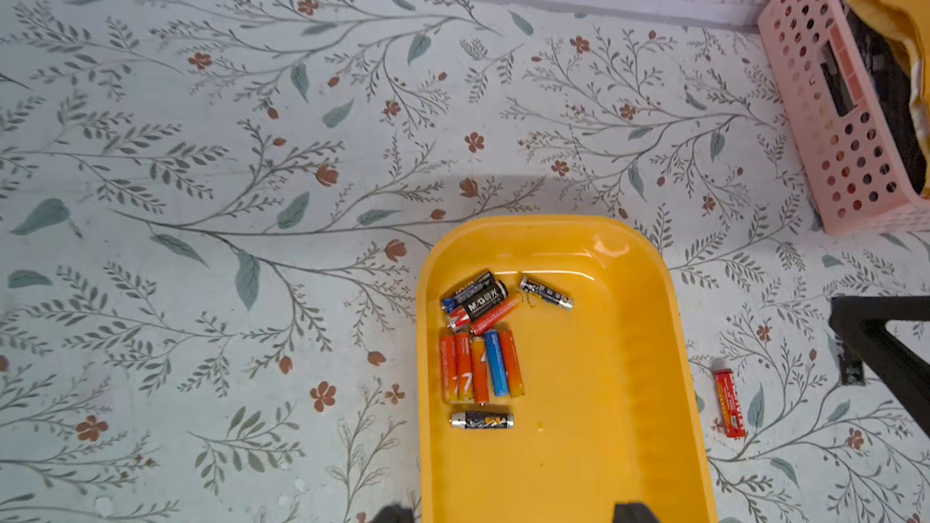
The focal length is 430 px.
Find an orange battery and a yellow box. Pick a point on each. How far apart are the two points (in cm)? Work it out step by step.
Orange battery: at (505, 333), depth ≈ 30.6 cm
Yellow box: at (522, 491), depth ≈ 28.4 cm
Difference in the image plane ≈ 9.6 cm
Depth difference = 30.6 - 28.4 = 2.2 cm
Distance = √(difference in the image plane² + depth difference²) = √(9.6² + 2.2²) = 9.8 cm
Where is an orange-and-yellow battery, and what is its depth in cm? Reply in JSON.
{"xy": [462, 338], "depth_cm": 29.7}
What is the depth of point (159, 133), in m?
0.30
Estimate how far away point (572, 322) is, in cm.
32.2
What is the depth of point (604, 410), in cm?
31.0
